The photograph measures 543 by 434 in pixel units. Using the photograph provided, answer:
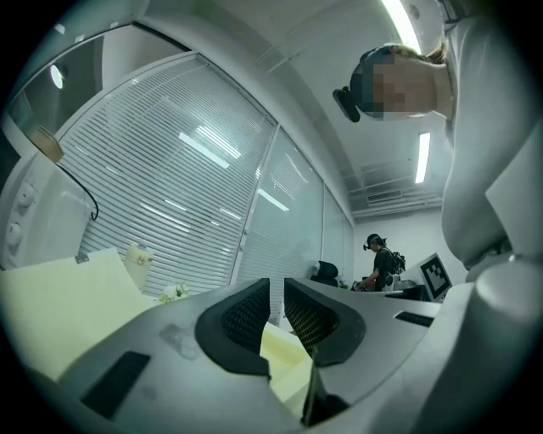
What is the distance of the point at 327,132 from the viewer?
7.185 feet

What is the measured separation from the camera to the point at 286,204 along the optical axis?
3.636 feet

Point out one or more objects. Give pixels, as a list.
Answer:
- dark glass panel (51,85)

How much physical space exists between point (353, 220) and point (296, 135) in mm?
3172

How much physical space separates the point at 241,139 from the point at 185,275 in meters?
0.92

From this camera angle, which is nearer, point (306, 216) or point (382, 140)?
point (306, 216)

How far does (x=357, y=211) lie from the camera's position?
3.36m

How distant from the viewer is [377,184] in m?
2.77

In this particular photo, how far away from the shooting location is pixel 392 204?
2650 mm

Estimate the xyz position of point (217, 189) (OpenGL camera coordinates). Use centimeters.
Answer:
(-31.5, 15.1, -66.9)

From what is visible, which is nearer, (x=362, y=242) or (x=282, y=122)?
(x=282, y=122)

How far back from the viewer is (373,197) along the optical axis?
2930 mm

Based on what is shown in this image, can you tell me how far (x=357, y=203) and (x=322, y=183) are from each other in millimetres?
2456

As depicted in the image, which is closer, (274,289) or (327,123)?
(274,289)

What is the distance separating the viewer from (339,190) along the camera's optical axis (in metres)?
2.64

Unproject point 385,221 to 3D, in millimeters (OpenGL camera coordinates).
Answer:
(3243, -151, -3040)

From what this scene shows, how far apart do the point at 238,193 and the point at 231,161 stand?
0.22m

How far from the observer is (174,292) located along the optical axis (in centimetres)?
33.2
